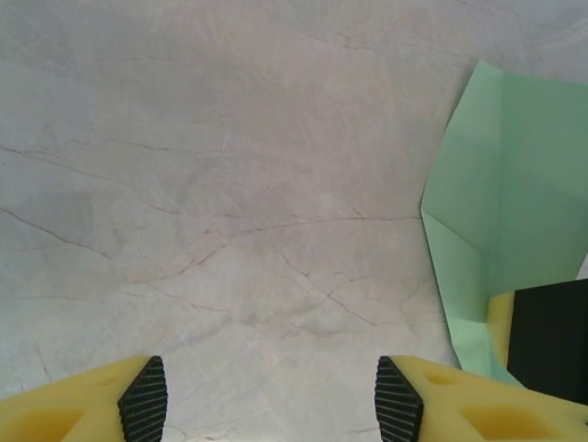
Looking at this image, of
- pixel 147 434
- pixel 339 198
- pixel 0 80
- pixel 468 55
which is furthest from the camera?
pixel 468 55

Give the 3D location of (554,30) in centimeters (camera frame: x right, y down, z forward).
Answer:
(16.4, -12.1, 28.7)

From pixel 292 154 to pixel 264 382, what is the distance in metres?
0.10

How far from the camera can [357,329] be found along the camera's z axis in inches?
8.33

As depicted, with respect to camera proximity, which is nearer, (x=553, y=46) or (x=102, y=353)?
(x=102, y=353)

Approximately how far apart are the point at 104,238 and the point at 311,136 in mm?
98

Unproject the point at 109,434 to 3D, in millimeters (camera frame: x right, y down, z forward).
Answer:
(-27, 31, 63)

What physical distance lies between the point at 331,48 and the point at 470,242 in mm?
128

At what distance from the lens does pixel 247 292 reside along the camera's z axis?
184 millimetres

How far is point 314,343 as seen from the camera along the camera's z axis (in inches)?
7.86

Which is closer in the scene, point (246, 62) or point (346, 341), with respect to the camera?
point (246, 62)

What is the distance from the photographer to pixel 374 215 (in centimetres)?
21.6

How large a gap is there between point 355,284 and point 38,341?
0.434 ft

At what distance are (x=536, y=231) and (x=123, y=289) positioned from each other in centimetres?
23.9

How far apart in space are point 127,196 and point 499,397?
134mm

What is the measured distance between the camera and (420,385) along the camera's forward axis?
0.248 ft

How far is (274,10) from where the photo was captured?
19.1 cm

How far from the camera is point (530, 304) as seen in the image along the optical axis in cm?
19.7

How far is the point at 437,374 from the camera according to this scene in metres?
0.08

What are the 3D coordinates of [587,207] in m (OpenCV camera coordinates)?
(0.193, -0.009, 0.303)

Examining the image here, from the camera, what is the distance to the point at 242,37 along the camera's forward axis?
0.601 ft

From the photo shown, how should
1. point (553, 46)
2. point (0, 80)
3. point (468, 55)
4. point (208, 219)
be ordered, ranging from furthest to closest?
point (553, 46) > point (468, 55) > point (208, 219) > point (0, 80)

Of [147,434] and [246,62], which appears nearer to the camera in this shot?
[147,434]
